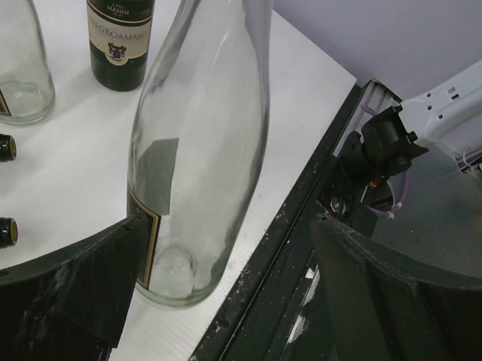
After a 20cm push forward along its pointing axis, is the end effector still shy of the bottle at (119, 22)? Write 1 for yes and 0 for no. 1
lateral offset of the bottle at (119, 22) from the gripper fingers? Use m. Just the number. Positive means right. -0.133
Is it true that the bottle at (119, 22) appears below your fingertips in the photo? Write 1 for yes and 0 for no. 0
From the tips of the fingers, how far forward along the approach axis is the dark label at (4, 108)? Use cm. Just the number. 19.0
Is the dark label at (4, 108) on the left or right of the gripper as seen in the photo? left
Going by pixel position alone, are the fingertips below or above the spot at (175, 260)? above
